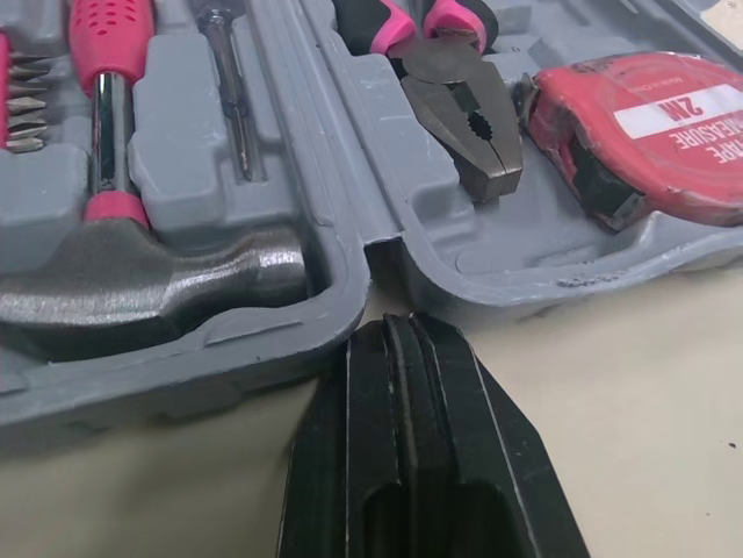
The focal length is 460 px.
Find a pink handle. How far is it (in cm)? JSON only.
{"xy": [112, 31], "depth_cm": 12.1}
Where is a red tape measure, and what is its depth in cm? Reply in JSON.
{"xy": [641, 130], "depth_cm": 10.8}
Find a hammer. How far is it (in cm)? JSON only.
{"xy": [112, 293], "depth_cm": 8.1}
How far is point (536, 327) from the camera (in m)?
0.102
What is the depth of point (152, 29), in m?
0.133
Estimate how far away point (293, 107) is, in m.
0.110
